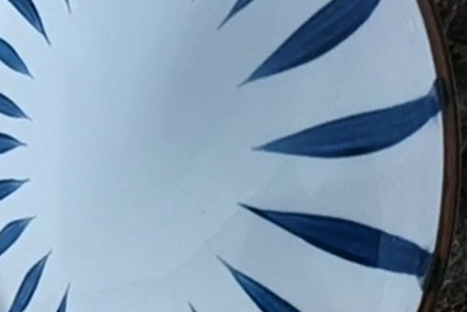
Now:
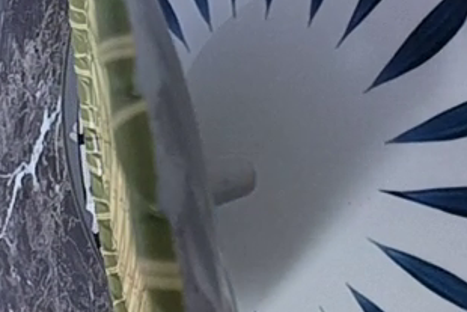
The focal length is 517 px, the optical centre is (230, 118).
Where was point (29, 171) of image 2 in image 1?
out of view
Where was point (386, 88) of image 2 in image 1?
[264, 84]
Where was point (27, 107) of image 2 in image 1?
out of view
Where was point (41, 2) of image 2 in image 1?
out of view
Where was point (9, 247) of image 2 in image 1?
out of view
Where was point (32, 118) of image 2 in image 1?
out of view
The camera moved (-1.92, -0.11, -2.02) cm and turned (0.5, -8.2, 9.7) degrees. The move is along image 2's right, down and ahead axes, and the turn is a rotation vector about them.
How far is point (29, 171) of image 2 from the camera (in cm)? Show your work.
Match in image 1: out of view, so can't triangulate
Estimated depth ≈ 34.3 cm
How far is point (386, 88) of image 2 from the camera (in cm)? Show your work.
Match in image 1: (264, 84)
Lens distortion: too large to triangulate
Estimated depth ≈ 13.7 cm
